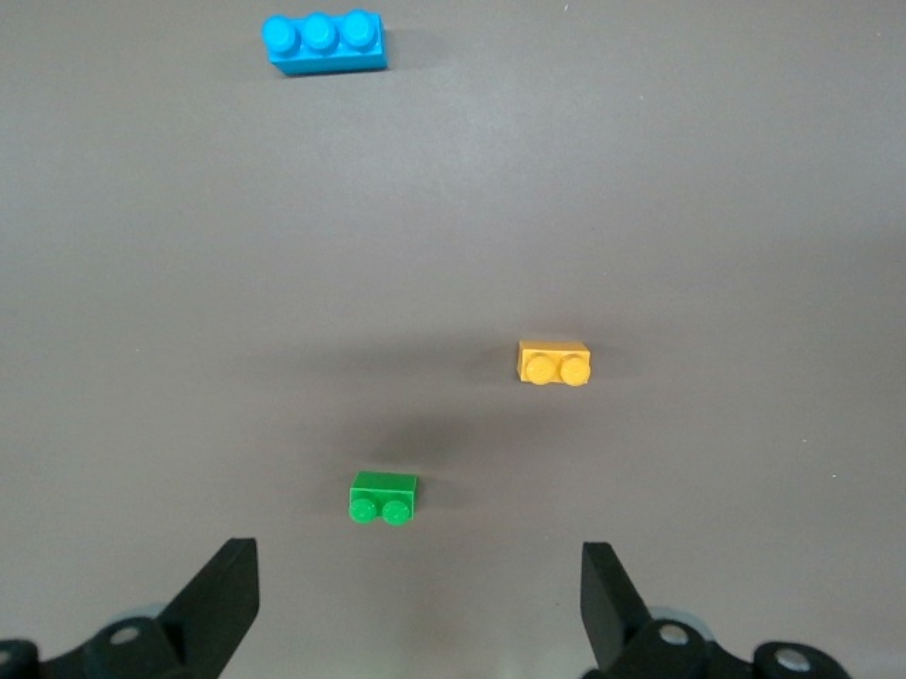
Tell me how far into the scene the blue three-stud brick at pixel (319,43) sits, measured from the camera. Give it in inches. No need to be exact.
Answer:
17 in.
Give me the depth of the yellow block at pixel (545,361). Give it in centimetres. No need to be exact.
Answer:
49 cm.
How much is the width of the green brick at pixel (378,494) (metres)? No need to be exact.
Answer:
0.04 m.
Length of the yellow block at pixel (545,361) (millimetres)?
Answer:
63 mm.
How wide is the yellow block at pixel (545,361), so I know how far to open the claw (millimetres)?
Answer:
38 mm.
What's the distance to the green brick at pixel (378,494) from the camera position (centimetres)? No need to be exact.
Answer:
53 cm.
